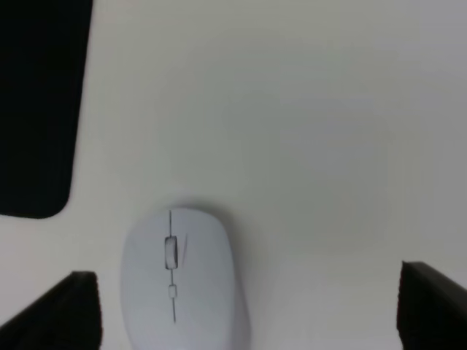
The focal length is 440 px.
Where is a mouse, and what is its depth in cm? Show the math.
Location: (178, 277)
Endpoints: (120, 278), (237, 278)
Apparent size = 237 - 120 = 117 px
True size ~ 6.2 cm
Distance from the camera = focal length * true size / apparent size = 440 * 6.2 / 117 = 23.3 cm
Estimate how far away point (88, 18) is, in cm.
25.4
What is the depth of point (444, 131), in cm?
23.2
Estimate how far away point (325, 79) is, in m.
0.239
